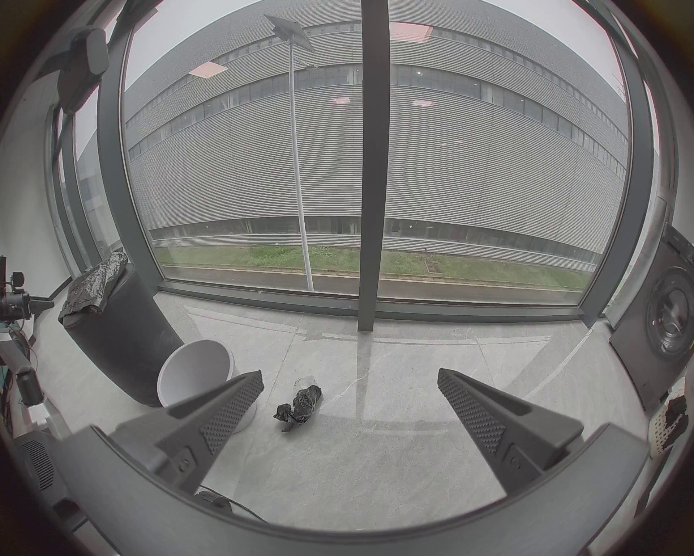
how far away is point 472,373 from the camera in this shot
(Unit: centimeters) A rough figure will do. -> 54
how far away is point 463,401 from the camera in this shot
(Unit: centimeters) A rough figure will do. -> 7
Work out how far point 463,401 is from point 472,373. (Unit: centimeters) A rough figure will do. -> 68
